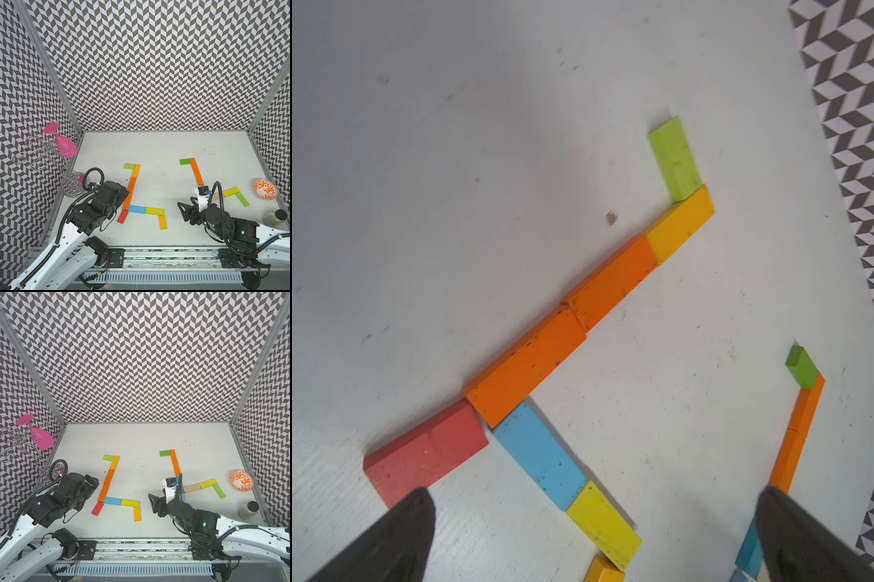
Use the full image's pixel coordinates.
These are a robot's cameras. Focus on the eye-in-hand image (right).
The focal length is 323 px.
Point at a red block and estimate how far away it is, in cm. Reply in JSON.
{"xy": [425, 454], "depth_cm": 19.0}
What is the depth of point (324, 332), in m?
0.17
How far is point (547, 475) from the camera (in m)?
0.24
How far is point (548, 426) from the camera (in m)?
0.25
